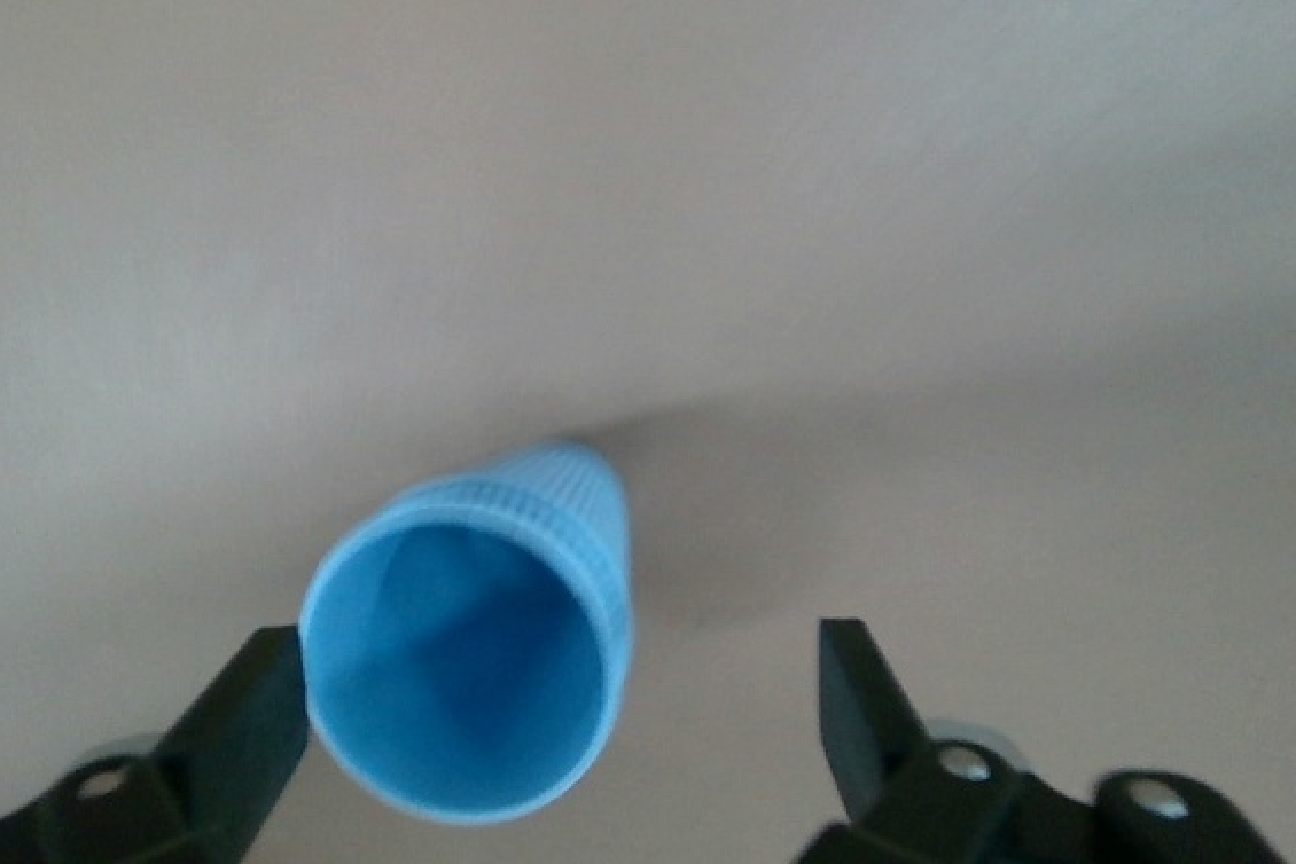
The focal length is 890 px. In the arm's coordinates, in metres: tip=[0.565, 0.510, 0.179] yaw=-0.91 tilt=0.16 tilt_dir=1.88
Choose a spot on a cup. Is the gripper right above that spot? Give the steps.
Cup: pixel (457, 697)
Where the gripper would land: (662, 444)
Error right in the picture: about -0.046 m
Error up in the picture: about -0.049 m
Picture right, in the arm's axes = (cos(yaw), sin(yaw)) = (cos(-0.91), sin(-0.91)) = (0.614, -0.790)
Picture up, in the arm's axes = (-sin(yaw), cos(yaw)) = (0.790, 0.614)
Move = error right * picture right + error up * picture up = -0.046 * (0.614, -0.790) + (-0.049) * (0.790, 0.614) = (-0.067, 0.006) m
Goal = tip + move = (0.565, 0.510) + (-0.067, 0.006) = (0.498, 0.516) m
Length of the move = sqrt((-0.067)^2 + 0.006^2) = 0.067 m
Lined up (within 0.02 m)? 0.067 >= 0.02, so no
